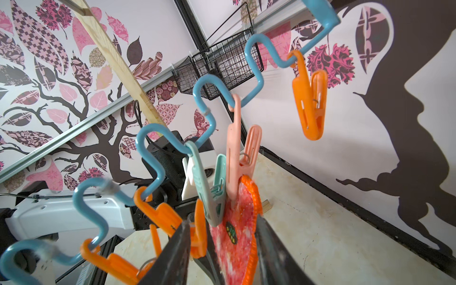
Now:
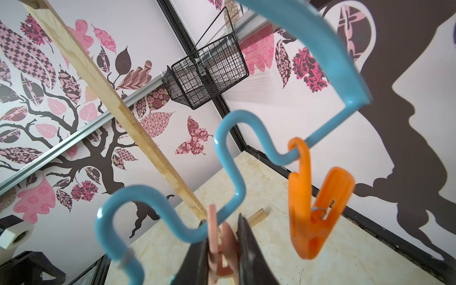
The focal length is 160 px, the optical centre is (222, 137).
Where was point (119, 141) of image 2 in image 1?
[127, 130]
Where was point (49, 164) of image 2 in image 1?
[58, 149]
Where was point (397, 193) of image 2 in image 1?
[400, 187]
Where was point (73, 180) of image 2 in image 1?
[81, 166]
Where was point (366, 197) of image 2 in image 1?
[369, 191]
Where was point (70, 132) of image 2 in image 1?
[80, 119]
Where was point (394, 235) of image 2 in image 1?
[393, 227]
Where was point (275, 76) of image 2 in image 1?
[288, 73]
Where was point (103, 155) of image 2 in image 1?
[111, 143]
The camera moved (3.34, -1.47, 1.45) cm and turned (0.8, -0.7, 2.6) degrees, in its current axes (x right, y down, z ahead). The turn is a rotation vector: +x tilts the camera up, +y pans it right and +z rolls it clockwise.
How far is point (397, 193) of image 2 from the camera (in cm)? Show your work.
In image 1: (400, 187)
Lens distortion: small
Without the rotation = (400, 187) rotated by (-0.8, 0.7, -2.6) degrees = (407, 182)
Shift in y = 182 - 193 = -11 px
Pixels from centre = 182 - 137 = 45 px
Depth = (focal length · move down - pixels from centre · move ahead) / shift = (160 · (-1.47) - 45 · 1.45) / (-11) = (-235.2 - 65.25) / (-11) = -300.45 / (-11) = 27.3 cm
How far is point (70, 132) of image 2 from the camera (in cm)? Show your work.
In image 1: (80, 119)
Lens distortion: small
Without the rotation = (80, 119) rotated by (-0.8, 0.7, -2.6) degrees = (83, 128)
Shift in x = 83 - 70 = 13 px
Pixels from centre = 83 - 222 = -139 px
Depth = (focal length · move right - pixels from centre · move ahead) / shift = (160 · 3.34 - (-139) · 1.45) / 13 = (534.4 - (-201.55)) / 13 = 735.95 / 13 = 56.6 cm
